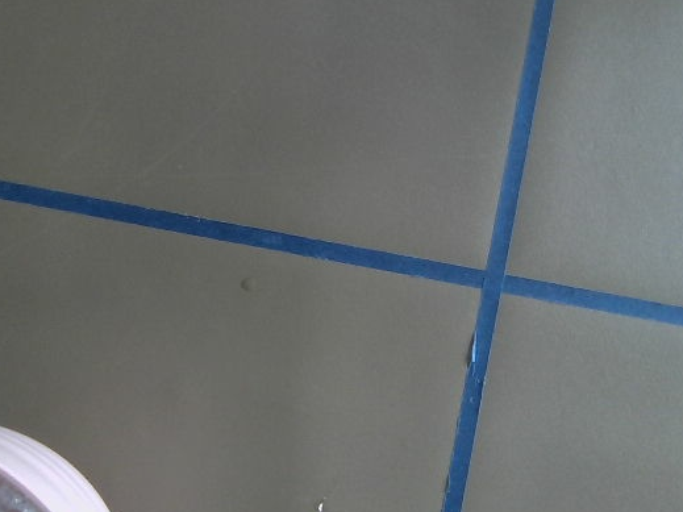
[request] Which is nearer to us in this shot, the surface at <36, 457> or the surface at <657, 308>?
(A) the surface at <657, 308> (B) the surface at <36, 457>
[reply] B
